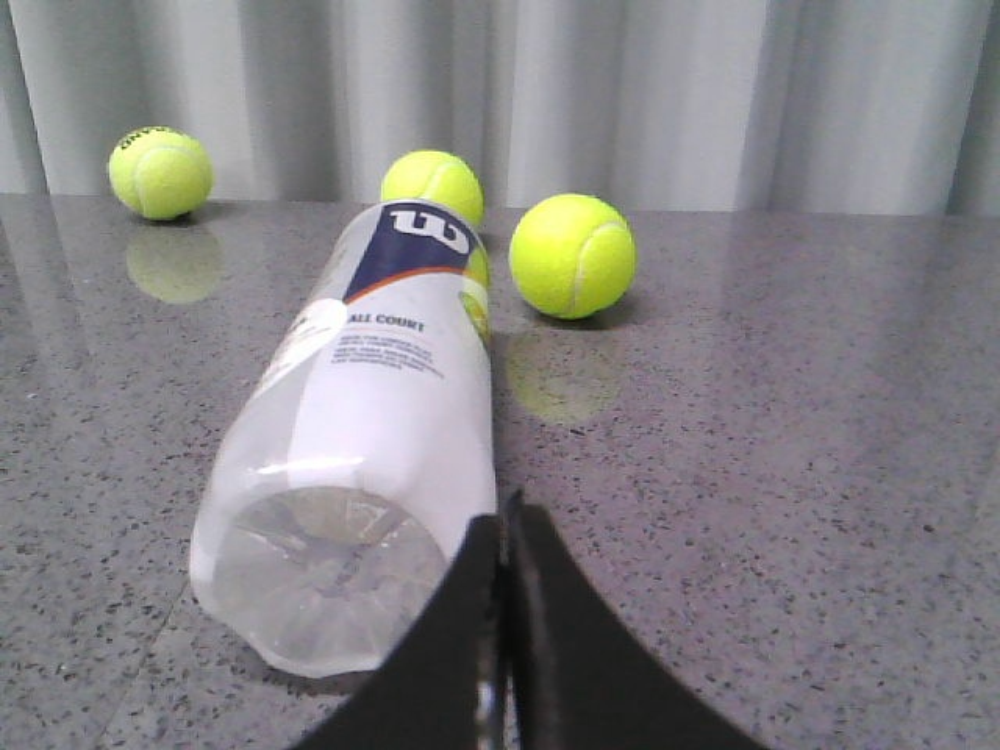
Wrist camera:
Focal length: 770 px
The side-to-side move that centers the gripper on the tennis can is 3.5 cm to the left.
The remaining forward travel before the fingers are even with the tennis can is 6.7 cm.
